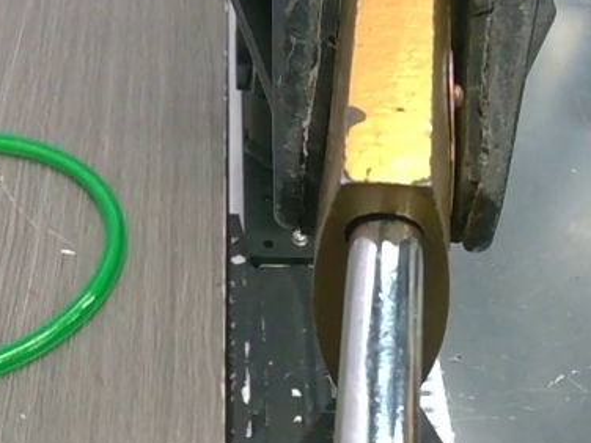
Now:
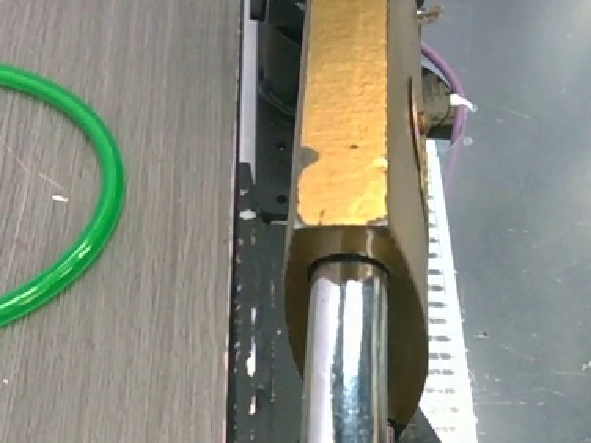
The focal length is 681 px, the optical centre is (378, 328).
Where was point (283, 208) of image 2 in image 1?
[270, 252]
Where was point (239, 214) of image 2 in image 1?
[231, 259]
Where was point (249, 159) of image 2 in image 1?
[238, 210]
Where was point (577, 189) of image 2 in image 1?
[538, 225]
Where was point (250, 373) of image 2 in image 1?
[245, 400]
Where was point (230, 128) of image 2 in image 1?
[220, 183]
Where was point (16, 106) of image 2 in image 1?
[26, 172]
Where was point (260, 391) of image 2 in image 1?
[255, 417]
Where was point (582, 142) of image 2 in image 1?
[540, 183]
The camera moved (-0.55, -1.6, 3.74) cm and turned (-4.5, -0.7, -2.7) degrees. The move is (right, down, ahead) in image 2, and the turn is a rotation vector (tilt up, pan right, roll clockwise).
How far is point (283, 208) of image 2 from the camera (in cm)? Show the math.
In image 1: (270, 252)
Lens distortion: small
With the camera's turn undone = (270, 252) rotated by (4.5, 0.7, 2.7) degrees = (282, 193)
Disparity in y = 193 − 208 = -15 px
Pixels from centre = 193 − 328 = -135 px
Depth = (focal length × move down − pixels from centre × move ahead) / disparity = (681 × (-1.6) − (-135) × 3.74) / (-15) = (-1089.6 − (-504.9)) / (-15) = -584.7 / (-15) = 39.0 cm
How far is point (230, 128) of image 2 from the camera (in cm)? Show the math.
In image 1: (220, 183)
Lens distortion: small
With the camera's turn undone = (220, 183) rotated by (4.5, 0.7, 2.7) degrees = (234, 119)
Disparity in y = 119 − 128 = -9 px, too small to triangulate
Depth ≈ 42.5 cm
